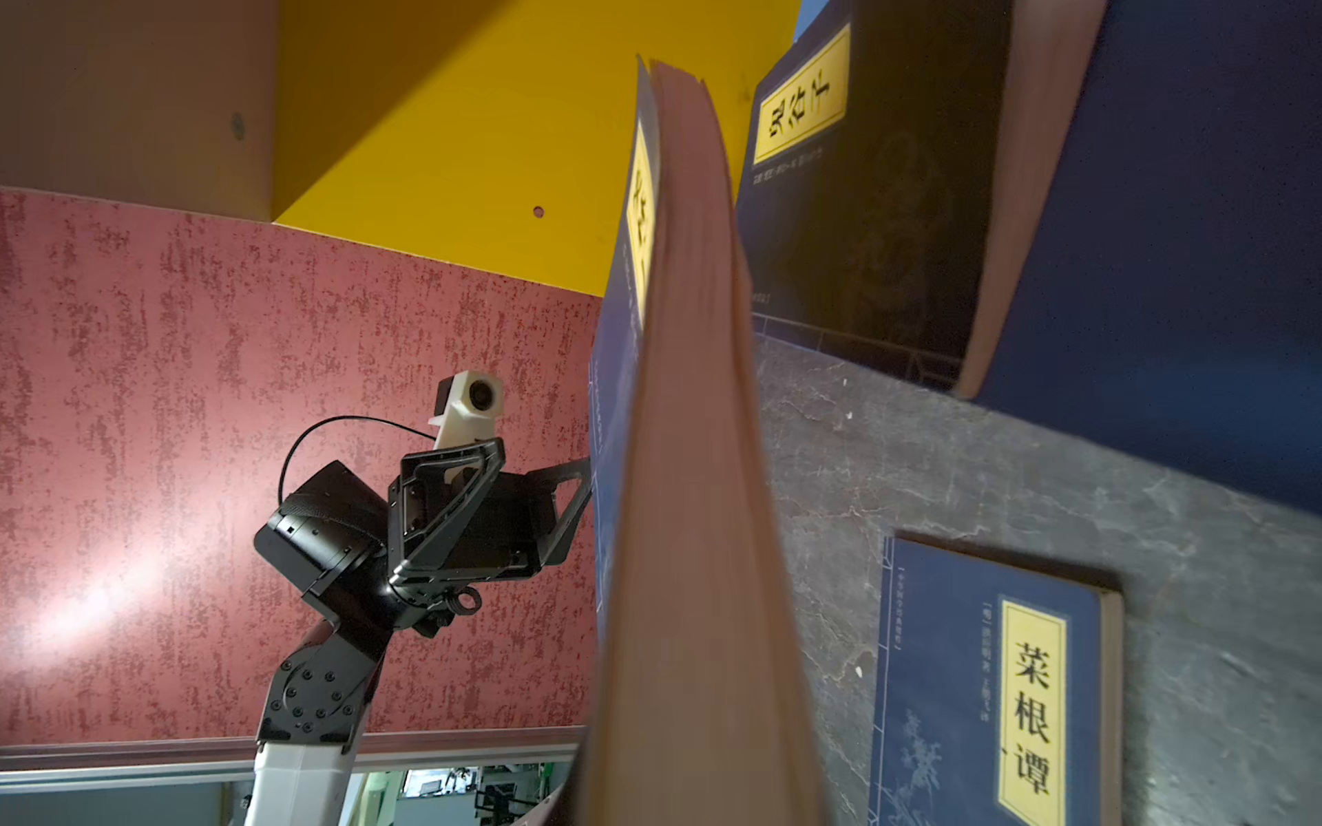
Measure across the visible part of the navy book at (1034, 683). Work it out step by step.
Actual span ~ 13.5 cm
Edge pixels: (878, 682), (1121, 685)
Apparent span = sqrt((1121 - 878)**2 + (685 - 682)**2) = 243 px
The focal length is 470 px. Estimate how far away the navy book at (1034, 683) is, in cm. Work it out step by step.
Distance from the camera = focal length * actual span / apparent span = 470 * 13.5 / 243 = 26.1 cm
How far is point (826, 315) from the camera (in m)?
0.189
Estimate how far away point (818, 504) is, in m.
0.414
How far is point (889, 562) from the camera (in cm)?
32.1
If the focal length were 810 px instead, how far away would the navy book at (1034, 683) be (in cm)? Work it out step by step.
Distance from the camera = focal length * actual span / apparent span = 810 * 13.5 / 243 = 45.0 cm
